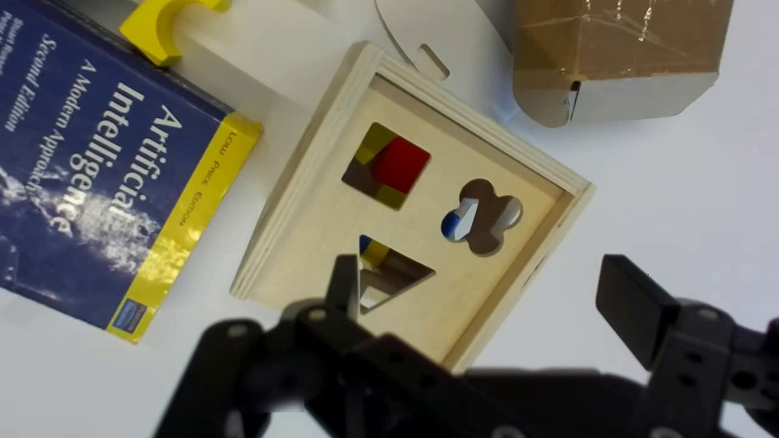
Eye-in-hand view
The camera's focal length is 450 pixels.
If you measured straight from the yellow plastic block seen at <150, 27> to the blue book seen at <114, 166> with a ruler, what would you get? My estimate is 9 centimetres.
